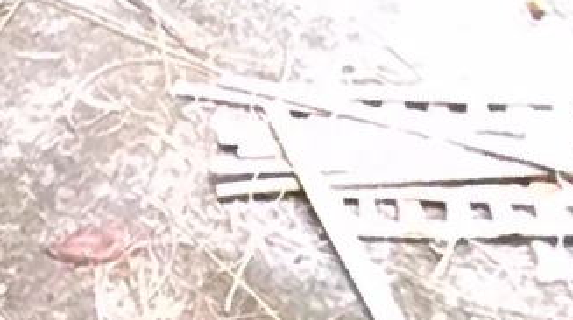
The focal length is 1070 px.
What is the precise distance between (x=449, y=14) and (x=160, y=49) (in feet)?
1.21

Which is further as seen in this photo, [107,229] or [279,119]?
[279,119]

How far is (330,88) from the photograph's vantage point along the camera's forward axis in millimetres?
1261

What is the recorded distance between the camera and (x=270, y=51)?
1.30 m

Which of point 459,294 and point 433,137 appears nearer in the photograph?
point 459,294

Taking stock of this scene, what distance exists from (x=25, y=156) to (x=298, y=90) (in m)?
0.33

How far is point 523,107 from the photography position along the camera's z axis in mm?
1245

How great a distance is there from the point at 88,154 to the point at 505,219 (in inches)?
17.71

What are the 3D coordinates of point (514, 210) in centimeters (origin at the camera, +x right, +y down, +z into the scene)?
(23.6, 5.4, 114.5)

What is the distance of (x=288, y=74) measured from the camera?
1.27 m

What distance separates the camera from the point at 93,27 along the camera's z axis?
1.32 m

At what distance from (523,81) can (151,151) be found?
0.44m

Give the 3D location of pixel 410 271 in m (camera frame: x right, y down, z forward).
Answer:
(0.124, 0.113, 1.086)

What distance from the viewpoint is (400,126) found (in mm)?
1233

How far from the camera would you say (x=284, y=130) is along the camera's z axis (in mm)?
1201

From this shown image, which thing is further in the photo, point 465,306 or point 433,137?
point 433,137

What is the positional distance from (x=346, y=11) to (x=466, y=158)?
281mm

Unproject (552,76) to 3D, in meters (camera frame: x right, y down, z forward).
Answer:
(0.308, -0.097, 1.291)

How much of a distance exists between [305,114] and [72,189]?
11.03 inches

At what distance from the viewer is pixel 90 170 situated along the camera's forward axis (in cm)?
114.8

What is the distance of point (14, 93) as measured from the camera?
1219mm
